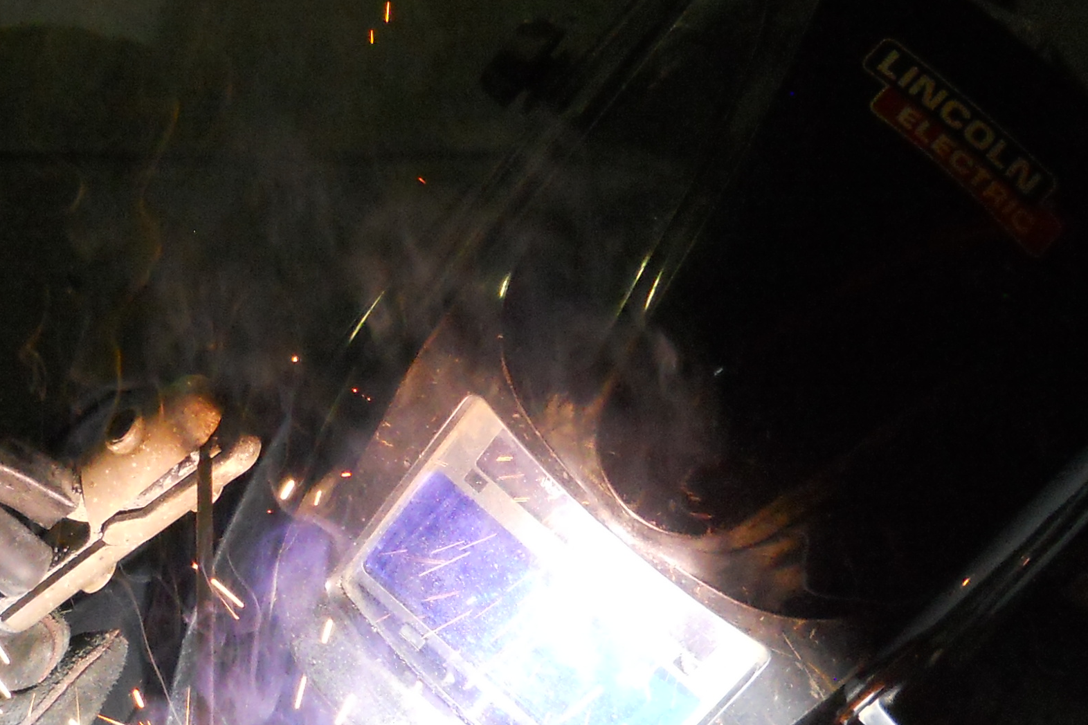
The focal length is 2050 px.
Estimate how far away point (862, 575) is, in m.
0.56
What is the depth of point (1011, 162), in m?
0.55
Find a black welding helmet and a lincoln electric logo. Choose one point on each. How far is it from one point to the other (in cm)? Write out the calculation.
Black welding helmet: pixel (709, 419), depth ≈ 53.7 cm
Lincoln electric logo: pixel (966, 147), depth ≈ 55.0 cm
Offset across the image ≈ 10.3 cm
Depth offset = 55.0 − 53.7 = 1.3 cm
Straight-line distance = √(offset across the image² + depth offset²) = √(10.3² + 1.3²) = 10.4 cm
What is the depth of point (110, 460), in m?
0.68
